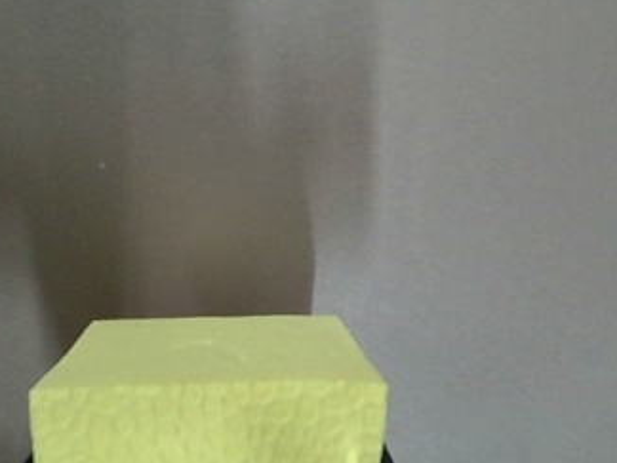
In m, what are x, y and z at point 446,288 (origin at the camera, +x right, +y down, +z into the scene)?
(0.038, 0.016, 0.209)

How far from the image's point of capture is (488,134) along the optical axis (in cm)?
19.9

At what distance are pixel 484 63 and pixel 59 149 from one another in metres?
0.112

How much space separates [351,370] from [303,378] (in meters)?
0.010

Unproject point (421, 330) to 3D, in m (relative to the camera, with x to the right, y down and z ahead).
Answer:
(0.031, 0.028, 0.211)

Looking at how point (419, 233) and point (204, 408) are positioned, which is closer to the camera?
point (204, 408)

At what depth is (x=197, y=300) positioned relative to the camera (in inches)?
7.83

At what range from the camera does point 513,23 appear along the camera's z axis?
0.192 meters

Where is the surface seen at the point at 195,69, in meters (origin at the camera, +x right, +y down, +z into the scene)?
(-0.029, -0.041, 0.183)

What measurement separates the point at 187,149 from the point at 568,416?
137 mm

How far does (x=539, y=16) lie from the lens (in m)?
0.193

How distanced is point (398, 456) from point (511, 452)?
0.034m

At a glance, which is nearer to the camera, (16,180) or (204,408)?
(204,408)

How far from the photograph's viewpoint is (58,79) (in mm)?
178

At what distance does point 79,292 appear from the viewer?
0.193 metres

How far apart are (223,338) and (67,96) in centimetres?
7.3

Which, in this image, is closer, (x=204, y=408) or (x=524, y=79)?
(x=204, y=408)

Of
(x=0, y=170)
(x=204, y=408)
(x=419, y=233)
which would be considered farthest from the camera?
(x=419, y=233)

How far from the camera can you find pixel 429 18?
0.188 metres

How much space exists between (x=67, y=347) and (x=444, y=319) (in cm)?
10.4

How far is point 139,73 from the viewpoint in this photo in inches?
7.11

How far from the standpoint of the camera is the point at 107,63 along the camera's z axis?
179 mm

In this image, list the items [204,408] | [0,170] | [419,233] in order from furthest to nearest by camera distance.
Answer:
[419,233] > [0,170] > [204,408]
